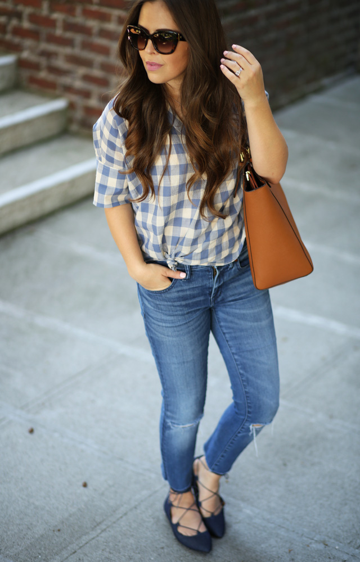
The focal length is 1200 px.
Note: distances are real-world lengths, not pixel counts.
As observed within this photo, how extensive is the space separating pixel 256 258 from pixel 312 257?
501 cm

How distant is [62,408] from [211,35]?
9.77 ft

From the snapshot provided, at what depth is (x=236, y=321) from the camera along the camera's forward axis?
13.2 feet

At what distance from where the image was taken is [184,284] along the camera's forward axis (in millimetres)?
3893

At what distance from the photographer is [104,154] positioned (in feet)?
12.0

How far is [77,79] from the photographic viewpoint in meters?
11.7

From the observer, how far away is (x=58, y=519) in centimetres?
479

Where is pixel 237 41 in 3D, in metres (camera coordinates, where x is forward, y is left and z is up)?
(12.77, -0.61, 2.54)

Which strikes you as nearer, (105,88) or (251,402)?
(251,402)

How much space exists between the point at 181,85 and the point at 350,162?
28.1 feet

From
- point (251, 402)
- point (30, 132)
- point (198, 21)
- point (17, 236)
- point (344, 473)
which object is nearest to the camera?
point (198, 21)

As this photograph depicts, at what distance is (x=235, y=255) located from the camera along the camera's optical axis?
3971mm

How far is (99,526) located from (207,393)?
1.70 metres

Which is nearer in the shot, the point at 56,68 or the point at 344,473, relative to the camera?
the point at 344,473

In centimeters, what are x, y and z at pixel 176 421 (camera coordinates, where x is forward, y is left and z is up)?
(423, 1, -49)

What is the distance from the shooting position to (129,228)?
12.9 feet

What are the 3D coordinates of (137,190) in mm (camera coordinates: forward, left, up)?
(3789, 134, 286)

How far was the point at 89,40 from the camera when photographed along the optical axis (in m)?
11.2

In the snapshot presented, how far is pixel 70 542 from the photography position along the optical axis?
4582 millimetres

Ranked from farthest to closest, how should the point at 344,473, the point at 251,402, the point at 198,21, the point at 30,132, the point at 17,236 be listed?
1. the point at 30,132
2. the point at 17,236
3. the point at 344,473
4. the point at 251,402
5. the point at 198,21

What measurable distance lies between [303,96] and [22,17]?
16.4 ft

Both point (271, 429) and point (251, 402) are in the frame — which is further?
point (271, 429)

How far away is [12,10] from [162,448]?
26.7 feet
